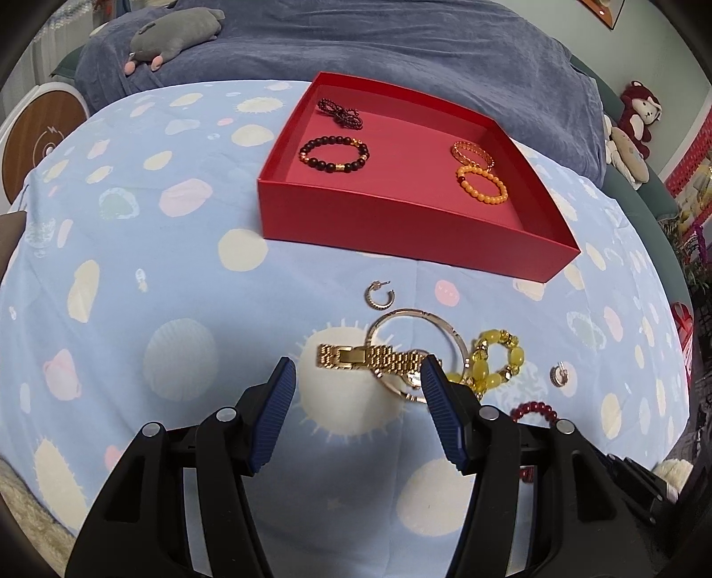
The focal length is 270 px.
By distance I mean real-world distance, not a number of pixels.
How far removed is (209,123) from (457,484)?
397 millimetres

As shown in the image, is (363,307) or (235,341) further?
(363,307)

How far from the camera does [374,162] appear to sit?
0.793ft

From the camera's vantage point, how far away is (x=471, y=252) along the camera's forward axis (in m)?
0.18

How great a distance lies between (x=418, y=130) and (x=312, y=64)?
1.901ft

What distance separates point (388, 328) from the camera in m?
0.16

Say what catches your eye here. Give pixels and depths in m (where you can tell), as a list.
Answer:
- gold bangle (414, 313)
- gold watch (374, 358): 0.144 m
- blue blanket (400, 53)
- red tray (400, 226): 0.159 m
- grey plush toy (177, 35)
- yellow bead bracelet (493, 363)

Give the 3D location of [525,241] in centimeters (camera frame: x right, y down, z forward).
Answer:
(11.7, -3.3, 16.2)

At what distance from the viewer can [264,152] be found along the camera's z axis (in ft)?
0.73

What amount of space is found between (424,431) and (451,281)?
0.10 metres

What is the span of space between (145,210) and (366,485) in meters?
0.24

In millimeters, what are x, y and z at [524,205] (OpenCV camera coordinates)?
(176, -87, 239)

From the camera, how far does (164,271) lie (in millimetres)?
145

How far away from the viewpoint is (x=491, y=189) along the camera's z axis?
265 millimetres

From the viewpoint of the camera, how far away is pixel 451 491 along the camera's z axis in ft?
0.37

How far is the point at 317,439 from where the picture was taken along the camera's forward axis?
0.12m

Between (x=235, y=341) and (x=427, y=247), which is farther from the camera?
(x=427, y=247)
